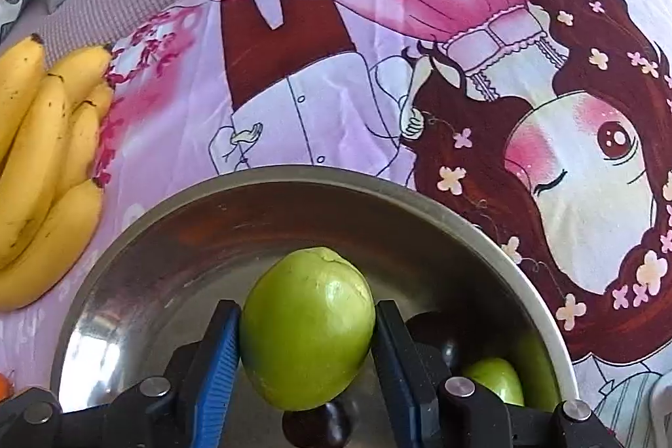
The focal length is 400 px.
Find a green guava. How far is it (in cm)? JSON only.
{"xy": [308, 326], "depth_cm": 10.0}
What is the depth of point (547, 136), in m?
0.16
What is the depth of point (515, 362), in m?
0.12
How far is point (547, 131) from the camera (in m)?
0.16
